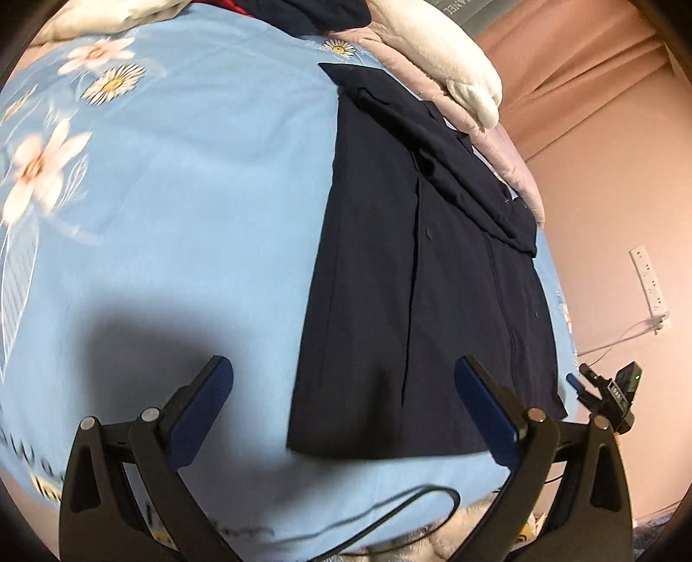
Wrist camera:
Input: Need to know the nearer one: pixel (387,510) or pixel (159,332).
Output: Pixel (159,332) is nearer the lens.
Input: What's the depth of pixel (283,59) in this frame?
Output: It's 24.4cm away.
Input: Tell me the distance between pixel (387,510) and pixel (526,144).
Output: Straight line: 183.7cm.
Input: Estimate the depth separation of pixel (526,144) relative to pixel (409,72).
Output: It's 71.7cm deeper.
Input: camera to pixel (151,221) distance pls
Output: Somewhere near 11.6cm.
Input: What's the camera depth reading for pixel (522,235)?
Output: I'd say 46.0cm.
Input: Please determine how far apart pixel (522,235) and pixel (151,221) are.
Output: 58.8cm or so.
